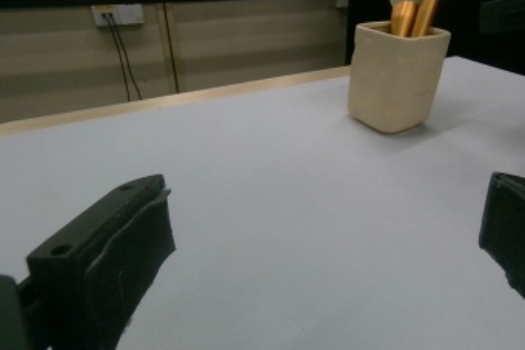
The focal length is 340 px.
Question: Panning which way, right or left, would be sensible if you want the brush at (402, 10) centred in the shot?
Answer: right

Question: In photo terms, if a rope tied to the brush at (402, 10) is pulled leftwards, does the brush at (402, 10) move toward the centre or away from the centre?
Answer: toward the centre

Question: A scanner reads this picture one horizontal line at a time, beginning with the bottom line. Which of the cup at (396, 68) or the brush at (402, 10) does it reach first?
Answer: the cup

